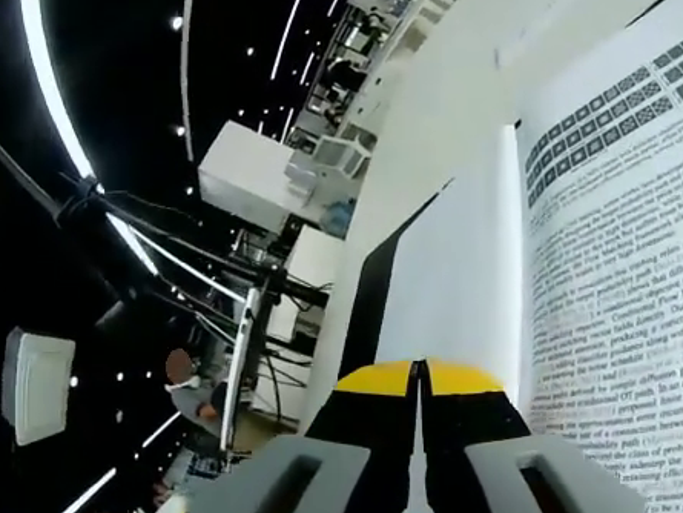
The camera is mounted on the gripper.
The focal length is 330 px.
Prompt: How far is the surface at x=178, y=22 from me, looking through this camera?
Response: approximately 209.8cm

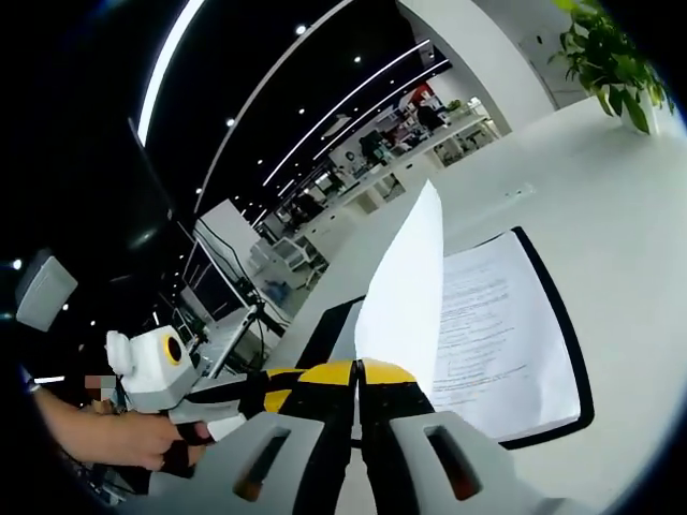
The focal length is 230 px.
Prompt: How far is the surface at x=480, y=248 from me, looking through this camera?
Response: approximately 33.4cm

